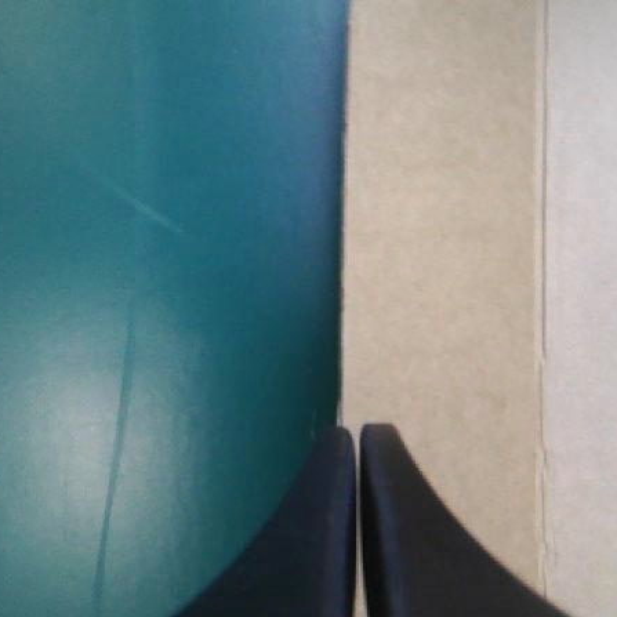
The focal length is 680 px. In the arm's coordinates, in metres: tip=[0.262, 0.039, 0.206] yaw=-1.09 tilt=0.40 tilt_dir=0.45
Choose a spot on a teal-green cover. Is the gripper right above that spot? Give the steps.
Teal-green cover: at (127, 164)
Spot straight below the gripper: (351, 394)
Error right in the picture: about -0.081 m
Error up in the picture: about 0.089 m
Picture right, in the arm's axes = (cos(yaw), sin(yaw)) = (cos(-1.09), sin(-1.09)) = (0.462, -0.887)
Picture up, in the arm's axes = (-sin(yaw), cos(yaw)) = (0.887, 0.462)
Move = error right * picture right + error up * picture up = -0.081 * (0.462, -0.887) + 0.089 * (0.887, 0.462) = (0.042, 0.113) m
Goal = tip + move = (0.262, 0.039) + (0.042, 0.113) = (0.304, 0.152) m
Length of the move = sqrt(0.042^2 + 0.113^2) = 0.121 m
Lined up (within 0.02 m)? 0.121 >= 0.02, so no
